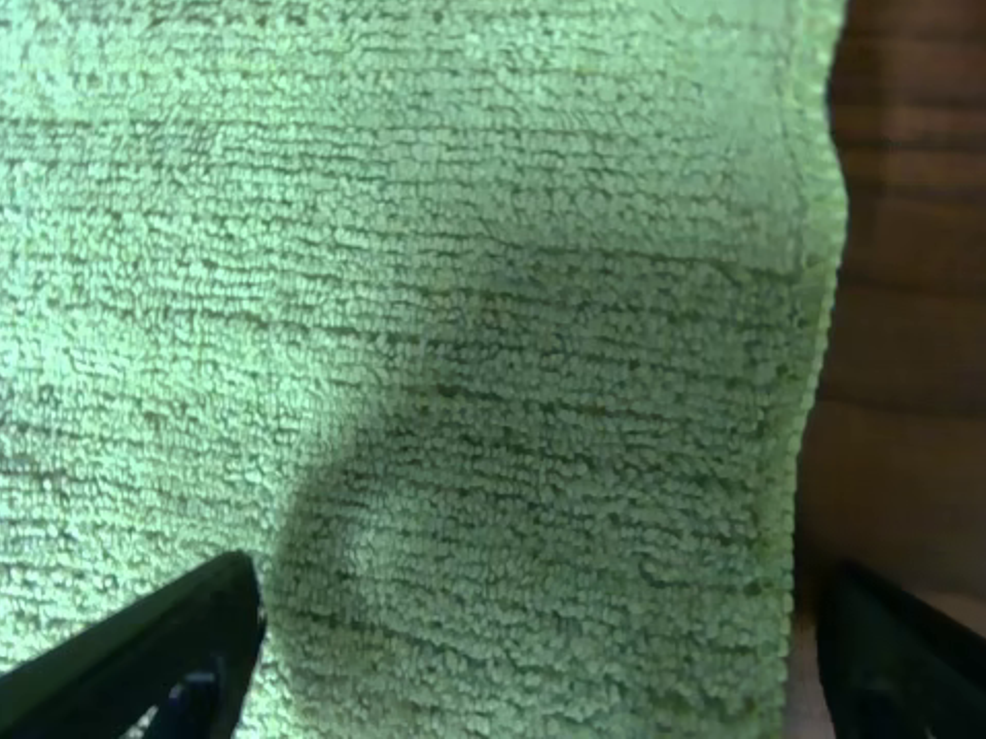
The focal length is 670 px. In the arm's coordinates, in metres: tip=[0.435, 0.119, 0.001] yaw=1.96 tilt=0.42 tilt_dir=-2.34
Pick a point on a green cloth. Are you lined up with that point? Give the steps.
Green cloth: pixel (359, 276)
Spot straight below the gripper: (542, 588)
Offset right in the picture ≈ -0.030 m
Offset up in the picture ≈ 0.049 m
Picture right, in the arm's axes = (cos(yaw), sin(yaw)) = (cos(1.96), sin(1.96)) = (-0.379, 0.925)
Picture up, in the arm's axes = (-sin(yaw), cos(yaw)) = (-0.925, -0.379)
Move = offset right * picture right + offset up * picture up = -0.030 * (-0.379, 0.925) + 0.049 * (-0.925, -0.379) = (-0.034, -0.046) m
New position = tip + move = (0.435, 0.119) + (-0.034, -0.046) = (0.401, 0.073) m
Length of the move = sqrt((-0.034)^2 + (-0.046)^2) = 0.057 m
Lined up (within 0.02 m)? 0.057 >= 0.02, so no
